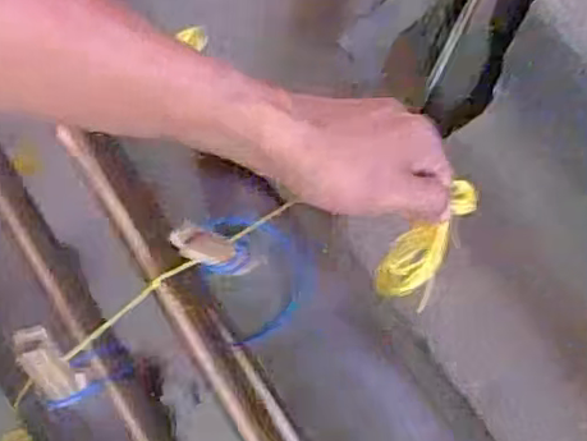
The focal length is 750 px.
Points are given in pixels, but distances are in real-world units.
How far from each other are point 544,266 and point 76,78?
877mm

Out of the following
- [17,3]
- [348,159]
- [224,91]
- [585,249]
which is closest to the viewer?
[17,3]

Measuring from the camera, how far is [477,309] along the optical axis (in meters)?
1.09

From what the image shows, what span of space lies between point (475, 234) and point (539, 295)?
125mm

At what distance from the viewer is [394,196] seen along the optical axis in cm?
36.9

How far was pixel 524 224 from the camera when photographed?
1038mm

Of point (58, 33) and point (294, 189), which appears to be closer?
point (58, 33)

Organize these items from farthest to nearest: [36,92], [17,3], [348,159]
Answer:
[348,159] → [36,92] → [17,3]

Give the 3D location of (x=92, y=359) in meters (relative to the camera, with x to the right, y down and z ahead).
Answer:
(-0.096, 0.067, 0.356)

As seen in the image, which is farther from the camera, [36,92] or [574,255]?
[574,255]

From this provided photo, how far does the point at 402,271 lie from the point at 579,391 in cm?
76.6

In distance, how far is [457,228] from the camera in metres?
1.05

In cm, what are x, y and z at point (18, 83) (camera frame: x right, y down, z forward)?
(-10.2, -5.0, 28.3)

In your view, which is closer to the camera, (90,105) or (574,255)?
(90,105)

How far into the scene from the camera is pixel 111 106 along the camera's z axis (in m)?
0.30

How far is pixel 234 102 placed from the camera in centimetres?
32.3

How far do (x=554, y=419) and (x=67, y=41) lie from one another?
963mm

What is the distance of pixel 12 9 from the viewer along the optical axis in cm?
26.2

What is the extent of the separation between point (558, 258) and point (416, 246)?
2.308 ft

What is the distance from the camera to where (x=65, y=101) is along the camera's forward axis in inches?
11.66

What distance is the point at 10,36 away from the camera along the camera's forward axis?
26.7 cm

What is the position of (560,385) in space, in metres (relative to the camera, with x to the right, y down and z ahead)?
(0.380, 0.234, 1.053)

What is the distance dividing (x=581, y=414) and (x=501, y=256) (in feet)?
0.82
